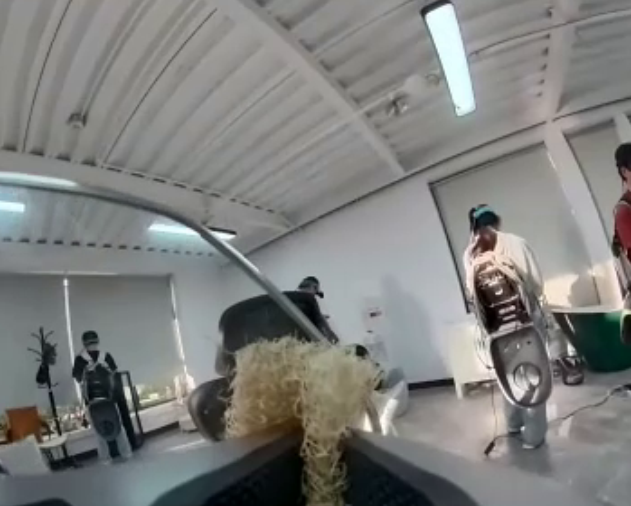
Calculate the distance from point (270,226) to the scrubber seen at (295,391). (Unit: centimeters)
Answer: 406.2 cm
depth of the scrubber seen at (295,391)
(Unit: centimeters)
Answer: 9.6 cm
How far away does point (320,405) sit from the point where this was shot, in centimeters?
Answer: 9.0 cm
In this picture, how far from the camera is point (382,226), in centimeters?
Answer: 361.6 cm
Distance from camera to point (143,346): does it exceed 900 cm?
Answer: No
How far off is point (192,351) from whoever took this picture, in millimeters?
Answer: 4320 mm
